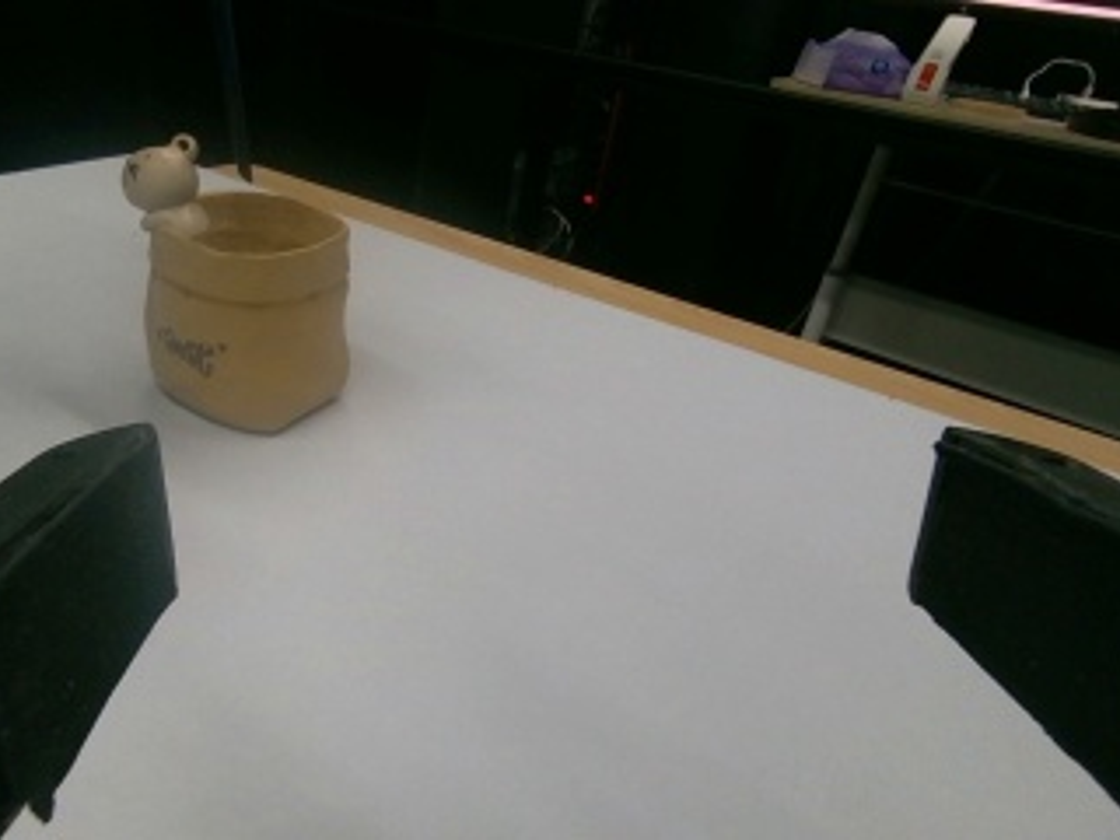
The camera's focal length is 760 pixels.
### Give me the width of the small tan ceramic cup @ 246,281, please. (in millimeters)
76

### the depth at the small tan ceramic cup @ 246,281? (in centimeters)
27

